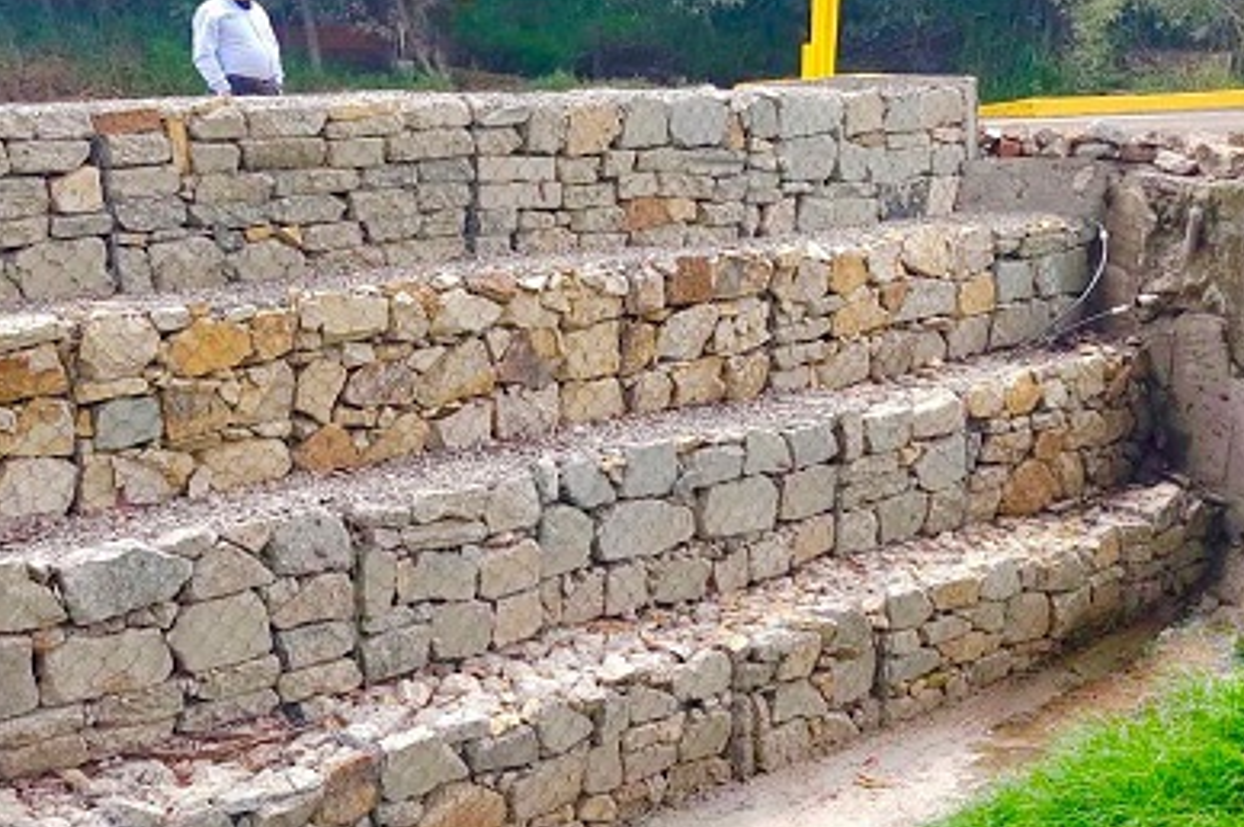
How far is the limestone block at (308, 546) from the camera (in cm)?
673.4
